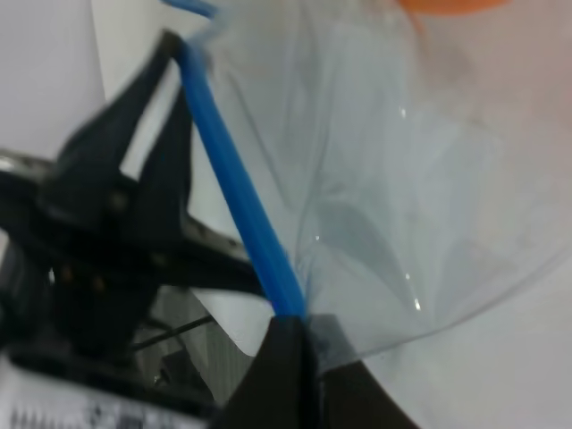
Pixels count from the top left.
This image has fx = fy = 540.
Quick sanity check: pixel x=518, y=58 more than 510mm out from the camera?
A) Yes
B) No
B
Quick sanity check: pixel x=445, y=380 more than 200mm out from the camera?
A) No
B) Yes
B
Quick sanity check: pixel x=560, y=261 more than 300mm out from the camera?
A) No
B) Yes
A
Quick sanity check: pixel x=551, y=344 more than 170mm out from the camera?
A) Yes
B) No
A
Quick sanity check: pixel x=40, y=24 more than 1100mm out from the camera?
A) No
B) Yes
A
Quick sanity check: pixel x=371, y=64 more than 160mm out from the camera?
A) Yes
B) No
A
